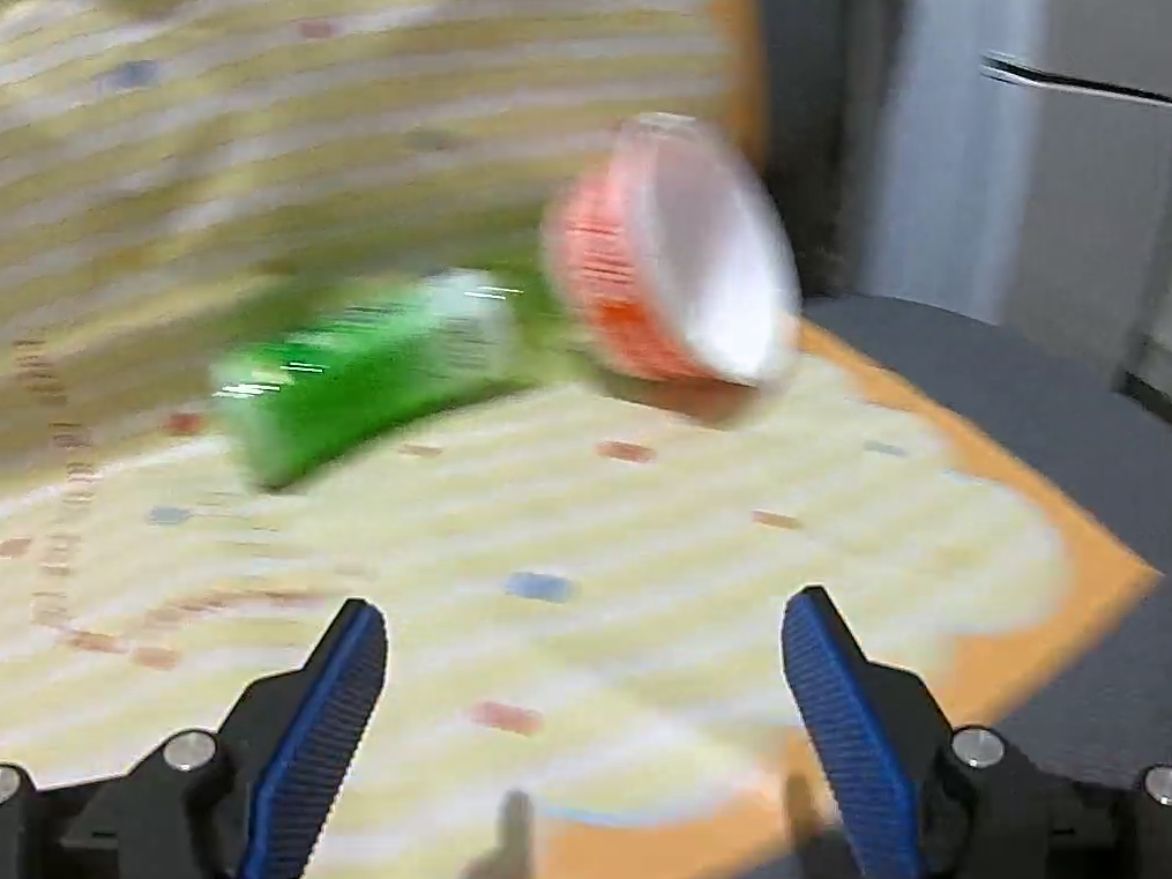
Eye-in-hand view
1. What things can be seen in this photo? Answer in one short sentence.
A green and white item, a red and white cup or tub, a striped cloth with an orange border, and two gripper fingers are in view.
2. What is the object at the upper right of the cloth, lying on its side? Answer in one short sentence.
It is an open cup or tub with a white inside and a reddish outside.
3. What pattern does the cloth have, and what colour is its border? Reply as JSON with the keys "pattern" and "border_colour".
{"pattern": "stripes", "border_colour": "orange"}
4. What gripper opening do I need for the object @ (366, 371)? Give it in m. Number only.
0.067
